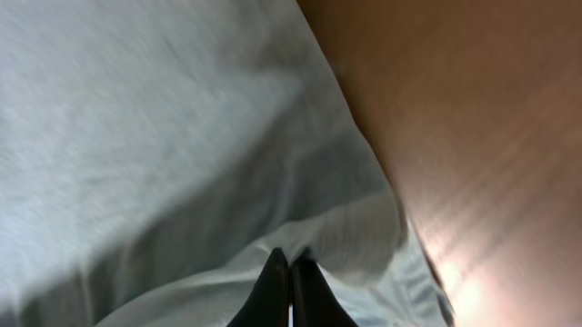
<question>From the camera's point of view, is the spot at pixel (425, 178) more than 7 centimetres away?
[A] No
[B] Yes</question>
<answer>B</answer>
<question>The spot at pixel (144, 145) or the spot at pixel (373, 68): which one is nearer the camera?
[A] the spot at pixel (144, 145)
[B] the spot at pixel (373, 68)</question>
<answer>B</answer>
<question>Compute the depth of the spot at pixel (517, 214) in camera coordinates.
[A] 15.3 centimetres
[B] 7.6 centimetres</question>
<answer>A</answer>
